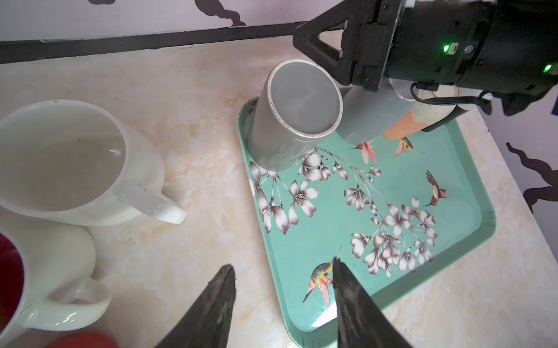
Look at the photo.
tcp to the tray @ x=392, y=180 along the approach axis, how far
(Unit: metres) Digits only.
0.226

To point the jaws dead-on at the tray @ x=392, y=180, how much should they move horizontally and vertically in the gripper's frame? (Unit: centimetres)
19.0 right, 8.3 down

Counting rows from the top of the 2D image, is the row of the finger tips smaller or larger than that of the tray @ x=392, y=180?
larger

